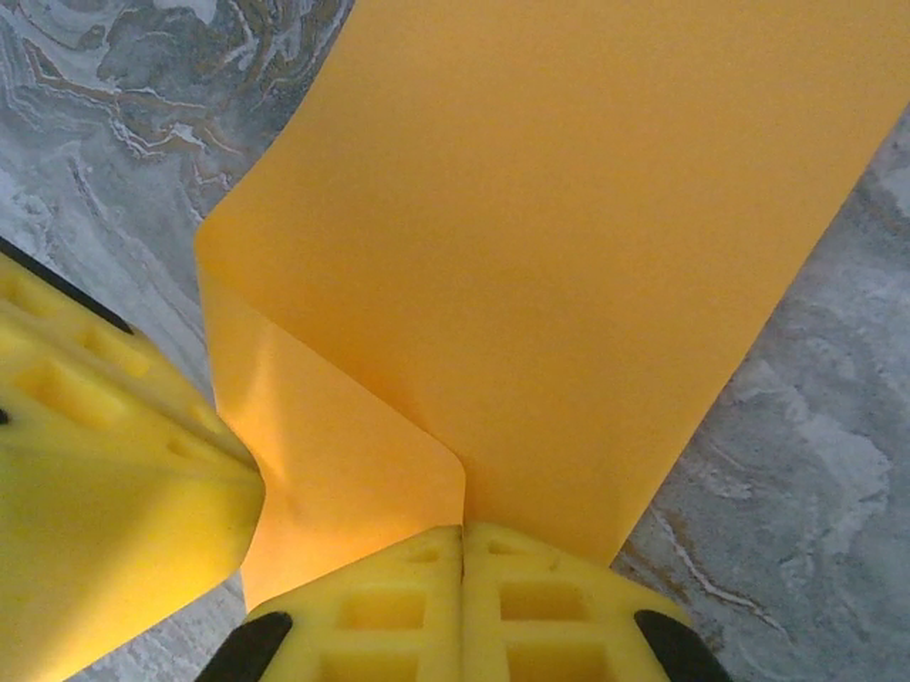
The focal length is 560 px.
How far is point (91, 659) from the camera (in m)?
0.063
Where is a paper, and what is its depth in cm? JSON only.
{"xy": [532, 216], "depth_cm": 9.6}
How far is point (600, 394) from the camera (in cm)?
9.0
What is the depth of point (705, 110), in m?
0.086
